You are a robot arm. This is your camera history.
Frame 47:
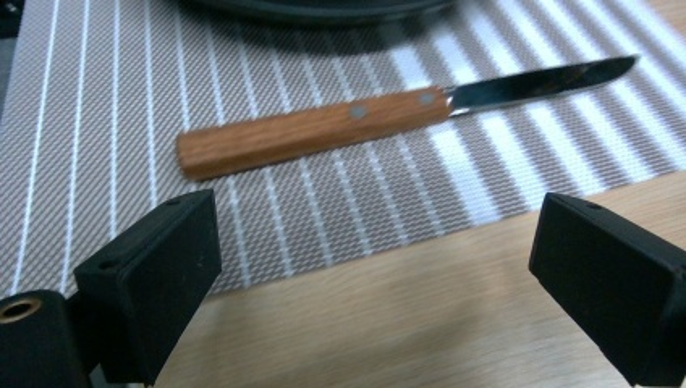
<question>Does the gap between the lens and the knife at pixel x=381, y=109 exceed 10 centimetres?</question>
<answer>Yes</answer>
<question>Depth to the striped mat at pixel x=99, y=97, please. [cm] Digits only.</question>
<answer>13.5</answer>
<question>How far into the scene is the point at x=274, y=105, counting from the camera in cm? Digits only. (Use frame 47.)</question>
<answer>13.8</answer>
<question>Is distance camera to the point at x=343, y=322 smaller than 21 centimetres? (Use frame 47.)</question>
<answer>Yes</answer>
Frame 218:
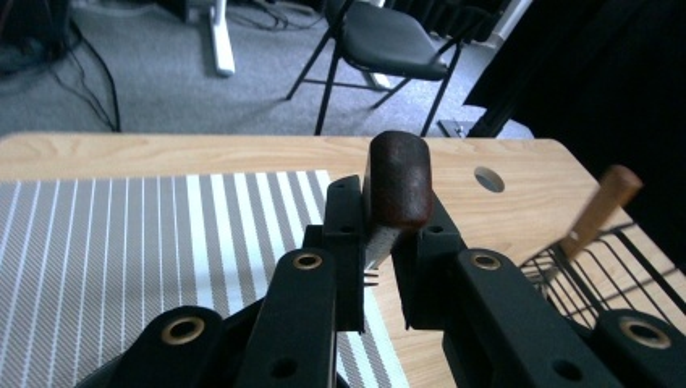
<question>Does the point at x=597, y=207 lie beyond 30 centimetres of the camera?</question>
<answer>No</answer>
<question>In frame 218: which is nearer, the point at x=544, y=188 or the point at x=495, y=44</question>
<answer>point at x=544, y=188</answer>
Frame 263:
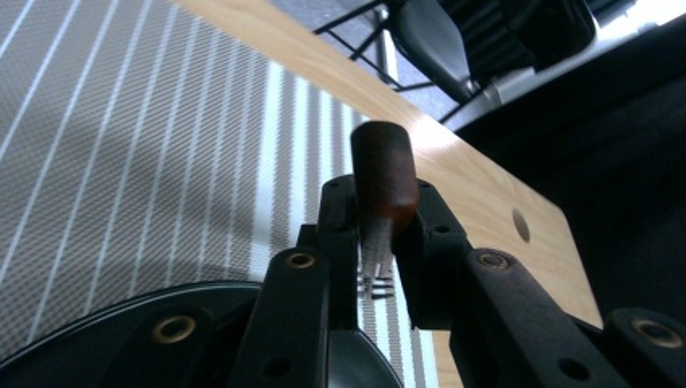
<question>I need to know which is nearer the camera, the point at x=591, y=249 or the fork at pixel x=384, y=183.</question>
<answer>fork at pixel x=384, y=183</answer>
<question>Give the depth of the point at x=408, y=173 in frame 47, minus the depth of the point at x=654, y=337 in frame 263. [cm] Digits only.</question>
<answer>7.2</answer>
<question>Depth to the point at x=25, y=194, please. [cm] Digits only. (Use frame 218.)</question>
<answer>28.4</answer>
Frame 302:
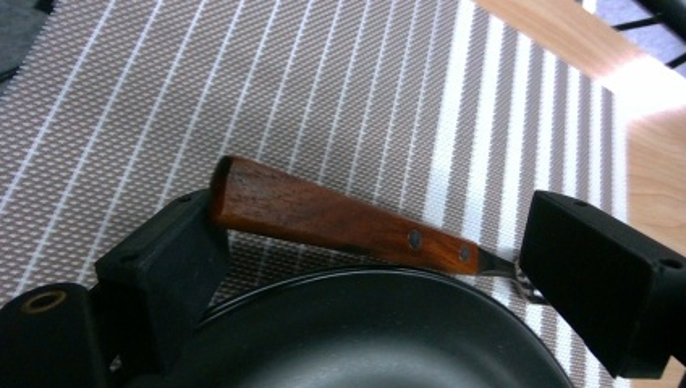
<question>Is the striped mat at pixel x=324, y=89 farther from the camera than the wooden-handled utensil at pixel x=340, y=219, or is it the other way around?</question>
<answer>striped mat</answer>
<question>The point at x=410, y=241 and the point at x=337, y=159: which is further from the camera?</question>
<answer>point at x=337, y=159</answer>
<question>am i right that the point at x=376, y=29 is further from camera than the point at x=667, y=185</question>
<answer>No</answer>
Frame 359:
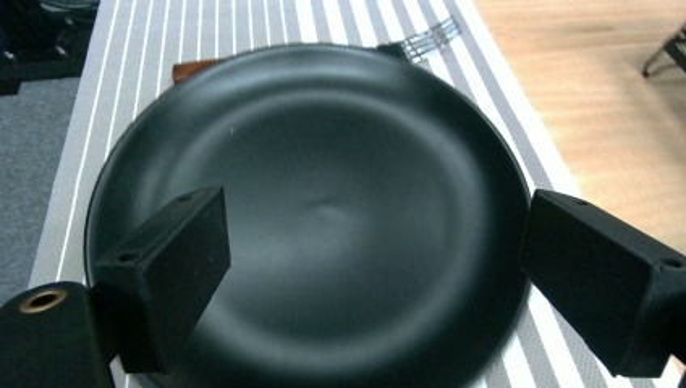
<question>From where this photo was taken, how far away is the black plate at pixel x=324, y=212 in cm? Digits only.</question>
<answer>19.3</answer>
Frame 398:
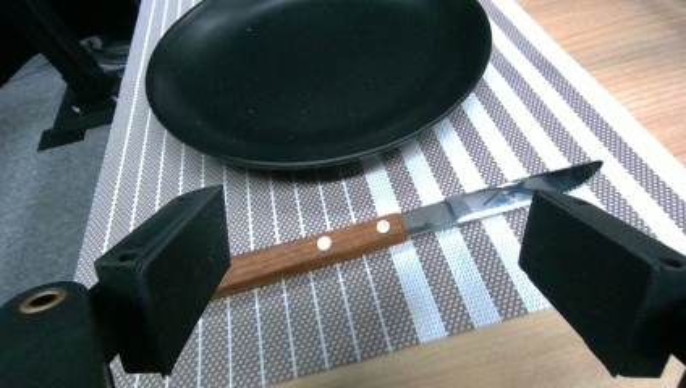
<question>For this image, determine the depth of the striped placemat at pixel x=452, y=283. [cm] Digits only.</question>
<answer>15.0</answer>
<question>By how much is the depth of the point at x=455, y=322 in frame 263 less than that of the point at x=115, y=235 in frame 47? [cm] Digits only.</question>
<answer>3.4</answer>
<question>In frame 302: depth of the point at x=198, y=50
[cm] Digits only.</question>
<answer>13.3</answer>
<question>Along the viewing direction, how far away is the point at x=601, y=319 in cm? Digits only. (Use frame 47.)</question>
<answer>7.2</answer>
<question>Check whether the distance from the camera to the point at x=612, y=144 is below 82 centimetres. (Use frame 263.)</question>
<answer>No</answer>
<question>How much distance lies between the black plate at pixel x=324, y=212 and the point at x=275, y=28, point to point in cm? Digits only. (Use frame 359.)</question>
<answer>16.4</answer>
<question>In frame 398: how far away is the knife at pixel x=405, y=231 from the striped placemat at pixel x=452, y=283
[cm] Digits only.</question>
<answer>2.9</answer>
